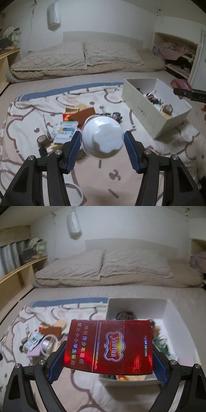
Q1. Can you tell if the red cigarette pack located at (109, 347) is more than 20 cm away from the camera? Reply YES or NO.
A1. NO.

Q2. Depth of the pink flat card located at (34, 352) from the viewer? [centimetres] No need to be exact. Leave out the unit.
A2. 25

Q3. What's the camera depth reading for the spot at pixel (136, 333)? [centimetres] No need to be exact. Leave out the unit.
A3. 9

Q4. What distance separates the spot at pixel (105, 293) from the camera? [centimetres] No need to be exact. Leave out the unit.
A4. 64

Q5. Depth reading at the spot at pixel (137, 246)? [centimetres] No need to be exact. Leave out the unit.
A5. 85

